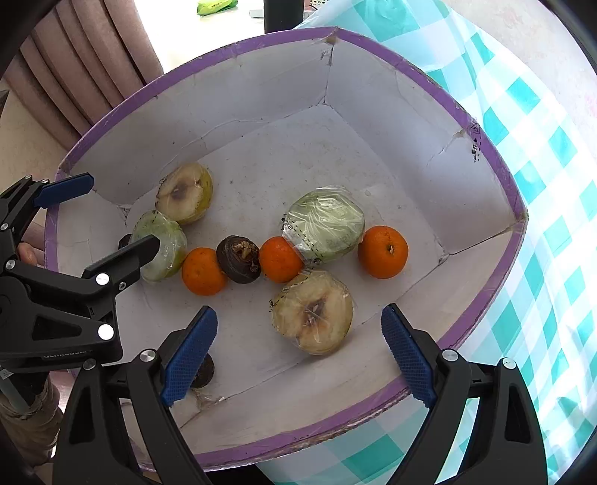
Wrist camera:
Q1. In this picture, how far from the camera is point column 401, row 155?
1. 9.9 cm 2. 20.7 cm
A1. 2

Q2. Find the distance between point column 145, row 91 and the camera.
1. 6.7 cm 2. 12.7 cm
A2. 2

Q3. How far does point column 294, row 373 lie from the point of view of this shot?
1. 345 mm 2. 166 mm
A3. 2

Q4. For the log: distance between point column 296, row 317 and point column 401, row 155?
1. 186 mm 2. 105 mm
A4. 1

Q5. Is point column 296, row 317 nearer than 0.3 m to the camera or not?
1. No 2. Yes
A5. 2

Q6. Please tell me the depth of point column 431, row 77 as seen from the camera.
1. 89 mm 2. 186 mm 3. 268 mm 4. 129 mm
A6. 2

